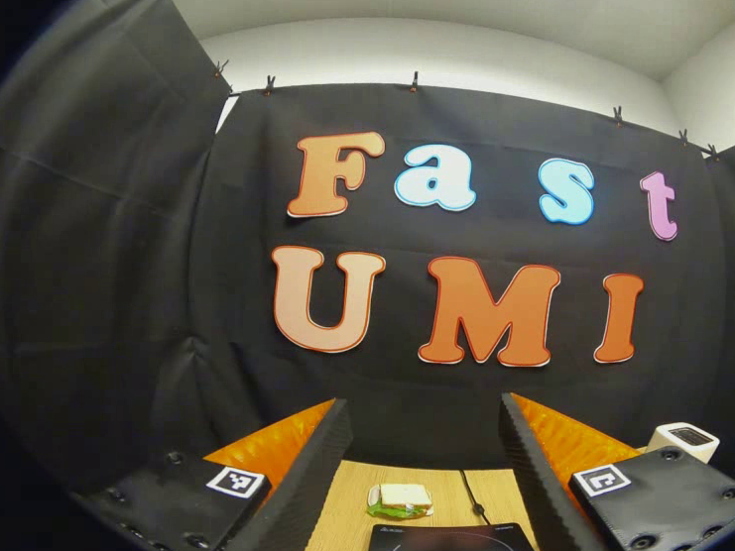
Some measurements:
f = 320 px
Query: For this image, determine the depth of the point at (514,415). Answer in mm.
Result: 115 millimeters from the camera.
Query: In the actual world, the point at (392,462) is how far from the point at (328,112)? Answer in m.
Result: The distance is about 1.304 meters.
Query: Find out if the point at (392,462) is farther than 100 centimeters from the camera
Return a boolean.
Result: False
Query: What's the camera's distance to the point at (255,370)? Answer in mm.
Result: Its depth is about 866 millimeters.
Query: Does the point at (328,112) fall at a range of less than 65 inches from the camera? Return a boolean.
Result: True
